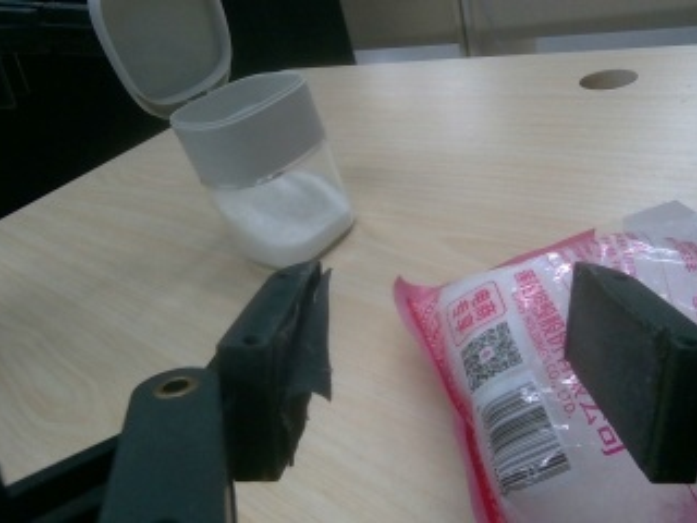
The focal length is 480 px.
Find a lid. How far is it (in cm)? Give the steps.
Location: (164, 38)
Edges: (109, 58), (229, 58)
Size in the image = 229 - 109 = 120 px
Real size ≈ 7.3 cm
Depth = focal length * real size / size in the image = 480 * 7.3 / 120 = 29.2 cm
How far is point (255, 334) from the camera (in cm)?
7.1
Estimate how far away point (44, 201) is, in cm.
54.3
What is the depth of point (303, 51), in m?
1.379
